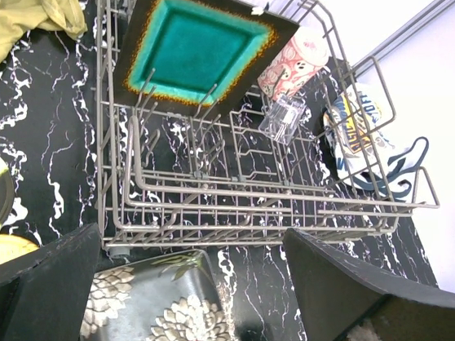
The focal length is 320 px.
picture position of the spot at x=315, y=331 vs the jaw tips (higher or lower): Lower
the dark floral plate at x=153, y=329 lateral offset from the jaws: Left: 0.059 m
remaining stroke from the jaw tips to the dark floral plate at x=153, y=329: 0.057 m
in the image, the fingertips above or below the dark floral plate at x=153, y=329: Above
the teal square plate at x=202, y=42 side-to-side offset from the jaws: Right: 0.006 m
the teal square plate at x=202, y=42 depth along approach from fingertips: 0.345 m
